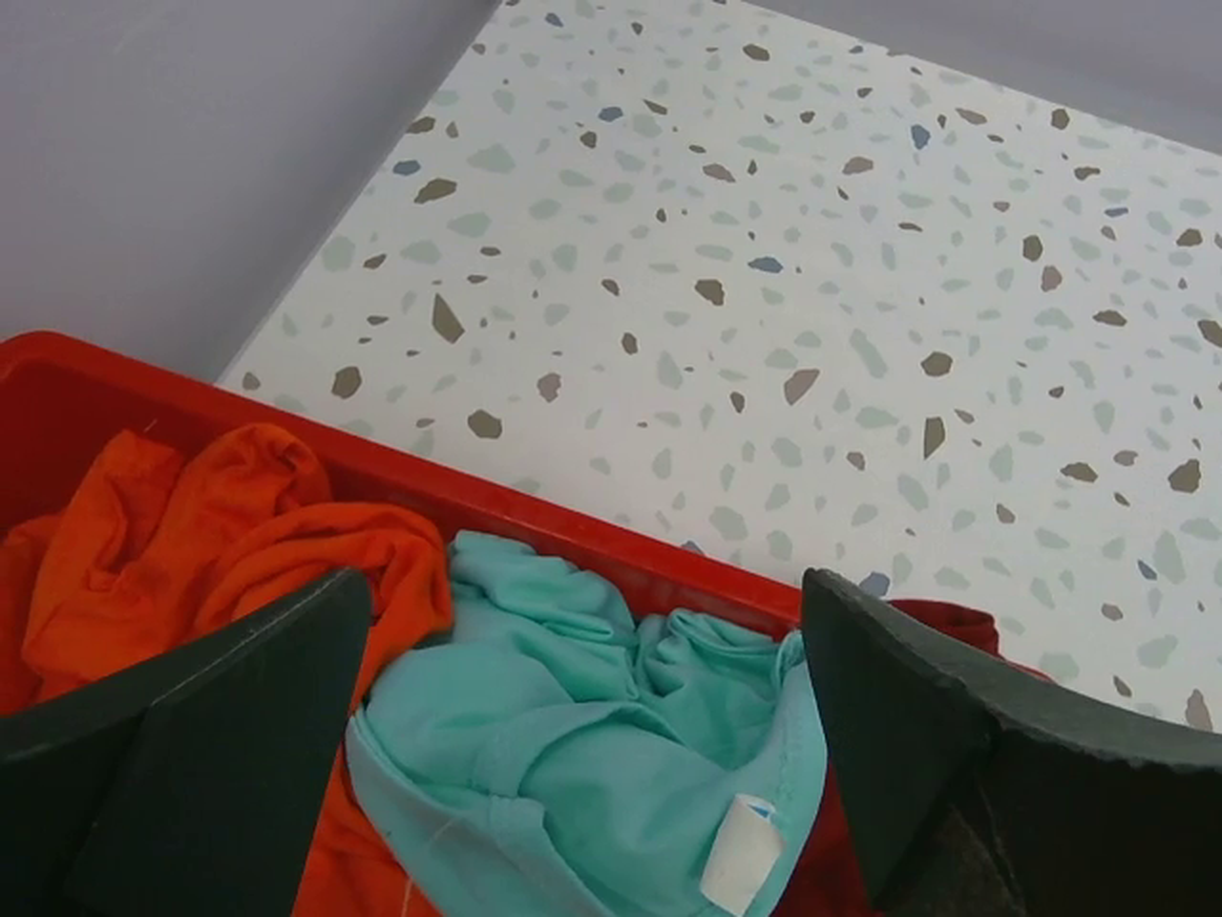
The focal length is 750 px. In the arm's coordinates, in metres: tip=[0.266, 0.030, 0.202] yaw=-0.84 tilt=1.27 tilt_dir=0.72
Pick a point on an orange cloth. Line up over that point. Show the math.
Orange cloth: at (167, 549)
Spot straight below the gripper: (582, 674)
Gap right in the image ~ -0.148 m
Gap up in the image ~ 0.044 m
Image right, in the arm's axes = (cos(yaw), sin(yaw)) = (cos(-0.84), sin(-0.84)) = (0.667, -0.745)
Image up, in the arm's axes = (-sin(yaw), cos(yaw)) = (0.745, 0.667)
Move = gap right * image right + gap up * image up = -0.148 * (0.667, -0.745) + 0.044 * (0.745, 0.667) = (-0.066, 0.140) m
Goal = tip + move = (0.266, 0.030) + (-0.066, 0.140) = (0.200, 0.170) m
Distance to move = sqrt((-0.066)**2 + 0.140**2) = 0.155 m
Already lined up (within 0.02 m)? 0.155 >= 0.02, so no
